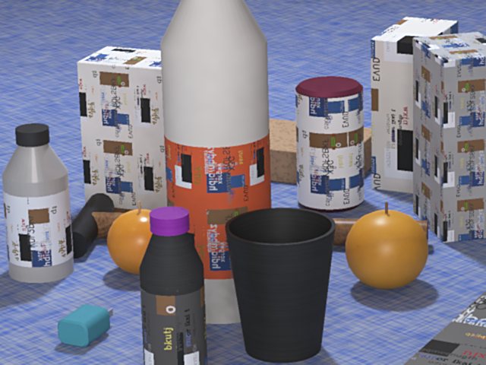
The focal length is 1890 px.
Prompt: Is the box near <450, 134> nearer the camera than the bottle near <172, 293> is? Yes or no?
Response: no

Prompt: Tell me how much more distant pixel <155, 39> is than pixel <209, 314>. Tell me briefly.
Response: The difference in camera distance, pixel <155, 39> minus pixel <209, 314>, is 0.94 m.

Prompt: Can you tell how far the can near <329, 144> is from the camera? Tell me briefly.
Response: From the lens, the can near <329, 144> is about 1.82 m away.

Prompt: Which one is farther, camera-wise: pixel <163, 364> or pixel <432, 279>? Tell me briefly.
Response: Of pixel <163, 364> and pixel <432, 279>, the one farther from the camera is pixel <432, 279>.

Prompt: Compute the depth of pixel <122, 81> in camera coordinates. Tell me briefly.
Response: Pixel <122, 81> is at a depth of 1.81 m.

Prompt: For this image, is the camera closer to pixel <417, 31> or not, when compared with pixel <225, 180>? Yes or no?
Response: no

